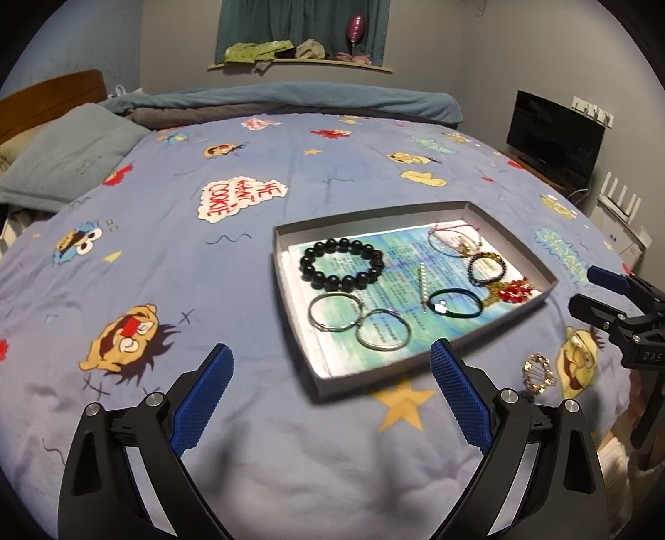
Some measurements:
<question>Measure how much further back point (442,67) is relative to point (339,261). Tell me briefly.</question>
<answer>Around 146.5 cm, I think.</answer>
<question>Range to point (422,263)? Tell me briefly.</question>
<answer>28.8 cm, roughly.</answer>
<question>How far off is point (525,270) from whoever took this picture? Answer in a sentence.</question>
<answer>Its depth is about 26.7 cm.</answer>
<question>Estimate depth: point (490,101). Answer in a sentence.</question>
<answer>The depth is 145.8 cm.</answer>
